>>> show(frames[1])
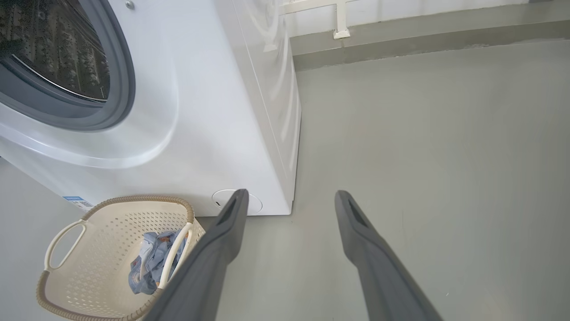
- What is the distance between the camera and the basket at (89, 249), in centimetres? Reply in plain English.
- Depth: 45.1 cm.
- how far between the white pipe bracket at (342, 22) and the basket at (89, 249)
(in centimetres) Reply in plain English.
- Close to 110.9 cm.
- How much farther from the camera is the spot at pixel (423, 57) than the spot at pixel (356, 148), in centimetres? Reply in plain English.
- Estimated 25.9 cm.
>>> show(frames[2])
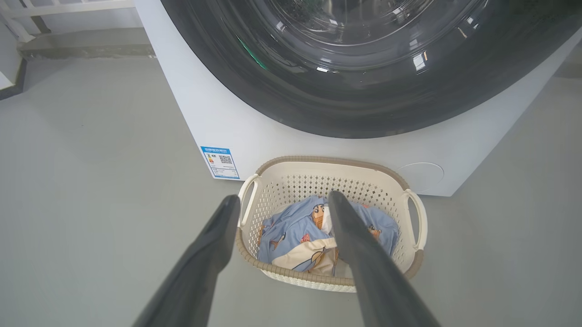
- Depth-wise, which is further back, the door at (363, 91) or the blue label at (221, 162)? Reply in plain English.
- The more distant is the blue label.
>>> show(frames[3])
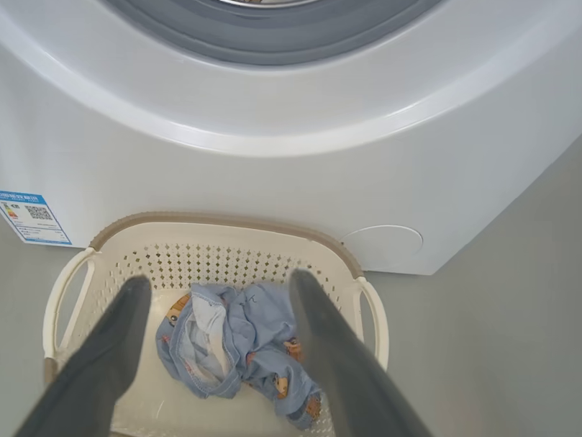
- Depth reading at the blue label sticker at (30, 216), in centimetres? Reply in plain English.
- I'd say 38.1 cm.
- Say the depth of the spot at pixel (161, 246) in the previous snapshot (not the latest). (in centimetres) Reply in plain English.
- Approximately 46.9 cm.
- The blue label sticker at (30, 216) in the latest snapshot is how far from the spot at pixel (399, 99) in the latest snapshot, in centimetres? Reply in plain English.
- Best guess: 41.6 cm.
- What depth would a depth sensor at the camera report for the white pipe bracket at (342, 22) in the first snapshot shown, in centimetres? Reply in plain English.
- Approximately 92.2 cm.
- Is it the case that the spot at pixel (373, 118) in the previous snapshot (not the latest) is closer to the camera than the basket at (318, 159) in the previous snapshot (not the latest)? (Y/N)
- Y
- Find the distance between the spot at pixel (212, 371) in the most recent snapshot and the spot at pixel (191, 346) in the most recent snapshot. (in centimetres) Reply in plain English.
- About 3.6 cm, straight-line.
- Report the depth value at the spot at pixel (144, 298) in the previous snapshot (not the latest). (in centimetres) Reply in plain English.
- The depth is 40.3 cm.
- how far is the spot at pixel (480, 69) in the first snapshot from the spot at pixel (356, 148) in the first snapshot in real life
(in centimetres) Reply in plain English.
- Approximately 55.5 cm.
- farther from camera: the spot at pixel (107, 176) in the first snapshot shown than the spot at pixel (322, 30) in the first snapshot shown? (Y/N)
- N
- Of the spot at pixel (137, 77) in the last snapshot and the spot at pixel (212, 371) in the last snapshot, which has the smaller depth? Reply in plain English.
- It's the spot at pixel (137, 77) in the last snapshot.
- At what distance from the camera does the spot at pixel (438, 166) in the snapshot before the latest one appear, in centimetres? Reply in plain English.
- Depth: 43.5 cm.
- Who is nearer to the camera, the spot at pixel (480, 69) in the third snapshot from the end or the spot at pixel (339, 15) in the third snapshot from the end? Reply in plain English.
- The spot at pixel (480, 69) in the third snapshot from the end is closer to the camera.
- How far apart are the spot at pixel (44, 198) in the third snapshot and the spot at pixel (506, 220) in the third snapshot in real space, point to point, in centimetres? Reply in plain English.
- approx 69.4 cm
